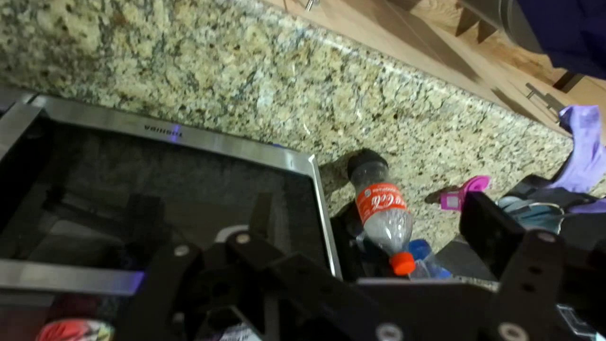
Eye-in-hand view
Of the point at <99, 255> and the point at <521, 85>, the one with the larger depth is the point at <521, 85>.
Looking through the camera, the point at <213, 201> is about 0.430 metres away.
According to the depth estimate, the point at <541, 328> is 0.071 metres from the camera.
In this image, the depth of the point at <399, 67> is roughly 0.516 metres.
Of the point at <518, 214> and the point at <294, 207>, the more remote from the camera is the point at <518, 214>.
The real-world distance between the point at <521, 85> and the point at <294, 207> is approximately 1.053 metres.
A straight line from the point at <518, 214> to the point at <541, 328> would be 1.076 metres long.
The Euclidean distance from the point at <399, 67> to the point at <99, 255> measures 0.449 metres.
